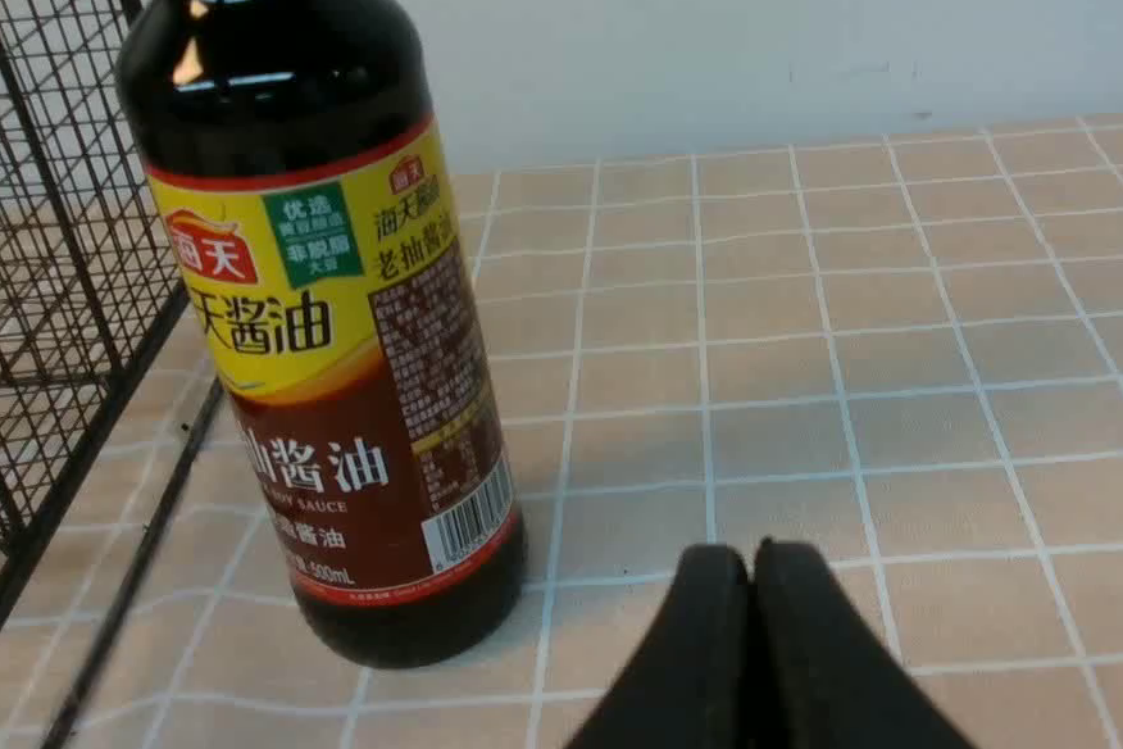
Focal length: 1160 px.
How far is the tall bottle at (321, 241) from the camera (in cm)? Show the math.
Real span ≈ 5.8 cm
Opposite edges: (188, 288), (451, 196)
Span in the image = √((451 − 188)² + (288 − 196)²) = 279 px
Depth = focal length × real span / span in the image = 1160 × 5.8 / 279 = 24.1 cm
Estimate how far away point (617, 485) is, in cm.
40.2
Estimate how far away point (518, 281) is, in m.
0.524
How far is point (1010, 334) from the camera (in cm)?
46.3
